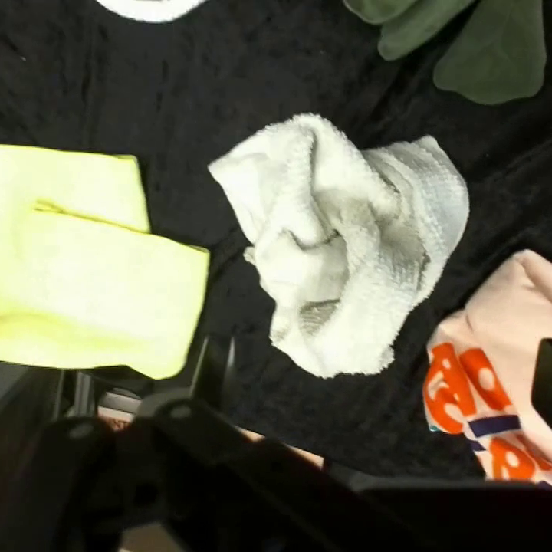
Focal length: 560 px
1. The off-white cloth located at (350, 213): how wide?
Around 15 cm
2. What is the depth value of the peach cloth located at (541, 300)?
Around 39 cm
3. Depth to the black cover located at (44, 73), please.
Around 42 cm
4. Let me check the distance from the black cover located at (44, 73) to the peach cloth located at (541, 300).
Around 40 cm
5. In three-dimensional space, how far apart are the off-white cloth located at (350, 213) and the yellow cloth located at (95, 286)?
Around 24 cm
